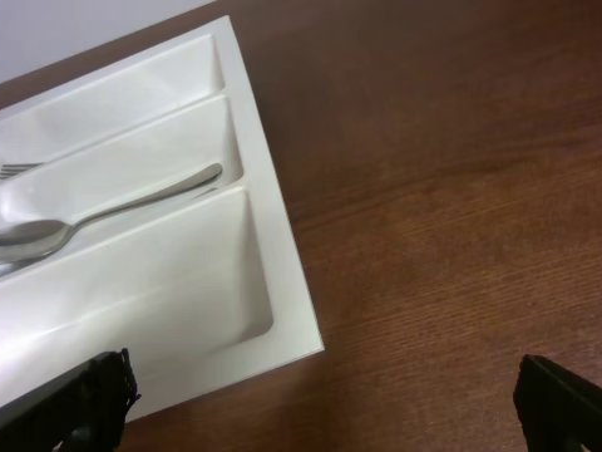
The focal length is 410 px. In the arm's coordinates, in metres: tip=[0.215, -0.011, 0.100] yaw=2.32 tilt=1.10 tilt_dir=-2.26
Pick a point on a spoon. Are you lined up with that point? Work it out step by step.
Spoon: at (28, 240)
Where the gripper would land if it went straight down: (381, 450)
Offset right in the picture ≈ -0.254 m
Offset up in the picture ≈ 0.148 m
Picture right, in the arm's axes = (cos(yaw), sin(yaw)) = (cos(2.32), sin(2.32)) = (-0.681, 0.732)
Picture up, in the arm's axes = (-sin(yaw), cos(yaw)) = (-0.732, -0.681)
Move = offset right × picture right + offset up × picture up = -0.254 × (-0.681, 0.732) + 0.148 × (-0.732, -0.681) = (0.065, -0.287) m
Target = tip + move = (0.215, -0.011) + (0.065, -0.287) = (0.280, -0.298) m
Distance to move = √(0.065² + (-0.287)²) = 0.294 m
Lined up (within 0.02 m)? 0.294 ≥ 0.02, so no
